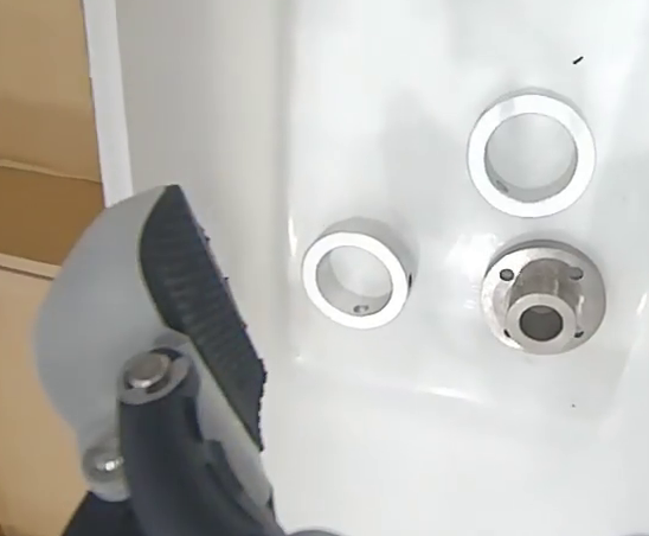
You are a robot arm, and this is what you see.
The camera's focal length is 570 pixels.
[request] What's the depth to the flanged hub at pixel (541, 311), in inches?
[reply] 9.1
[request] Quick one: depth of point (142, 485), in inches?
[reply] 3.1
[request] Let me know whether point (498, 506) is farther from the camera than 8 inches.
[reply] yes
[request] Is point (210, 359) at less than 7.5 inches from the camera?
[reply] yes
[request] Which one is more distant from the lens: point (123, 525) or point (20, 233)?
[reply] point (20, 233)
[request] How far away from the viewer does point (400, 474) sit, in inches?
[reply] 12.9
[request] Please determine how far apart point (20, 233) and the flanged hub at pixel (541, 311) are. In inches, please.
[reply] 8.5
